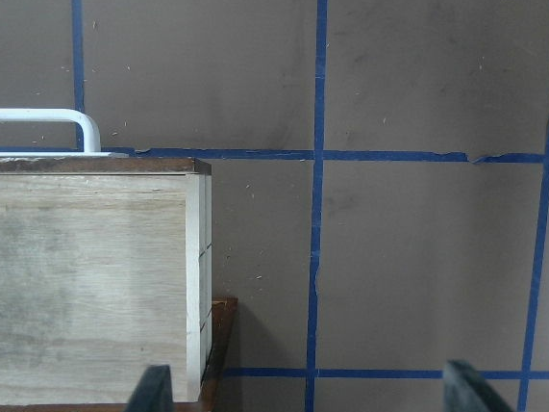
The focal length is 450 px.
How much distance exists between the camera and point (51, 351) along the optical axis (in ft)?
1.153

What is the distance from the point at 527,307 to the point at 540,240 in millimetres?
75

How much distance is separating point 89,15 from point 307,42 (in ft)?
0.710

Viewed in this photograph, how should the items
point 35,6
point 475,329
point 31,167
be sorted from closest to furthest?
point 31,167, point 35,6, point 475,329

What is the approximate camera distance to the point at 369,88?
452 millimetres

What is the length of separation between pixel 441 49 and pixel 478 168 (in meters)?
0.126

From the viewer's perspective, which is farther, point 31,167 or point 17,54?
point 17,54

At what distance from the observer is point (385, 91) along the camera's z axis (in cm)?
45.3

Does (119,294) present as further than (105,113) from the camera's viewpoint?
No

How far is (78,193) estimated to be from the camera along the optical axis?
0.344m

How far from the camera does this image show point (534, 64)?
1.477 feet

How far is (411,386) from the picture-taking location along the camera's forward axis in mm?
494

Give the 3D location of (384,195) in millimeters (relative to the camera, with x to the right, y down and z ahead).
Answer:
(114, -10, 466)

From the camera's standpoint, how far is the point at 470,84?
17.81 inches

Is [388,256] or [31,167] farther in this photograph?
[388,256]

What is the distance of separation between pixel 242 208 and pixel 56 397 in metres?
0.236

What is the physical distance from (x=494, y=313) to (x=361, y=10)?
34.7cm

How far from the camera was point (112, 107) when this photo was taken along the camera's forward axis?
0.453 metres

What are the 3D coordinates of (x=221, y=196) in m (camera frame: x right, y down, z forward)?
(-0.055, -0.009, 0.466)

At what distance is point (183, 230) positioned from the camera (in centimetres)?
34.5

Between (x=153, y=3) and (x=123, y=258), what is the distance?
257mm

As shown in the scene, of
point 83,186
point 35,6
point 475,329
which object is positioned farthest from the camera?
point 475,329

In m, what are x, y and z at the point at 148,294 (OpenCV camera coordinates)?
(-0.099, 0.069, 0.349)
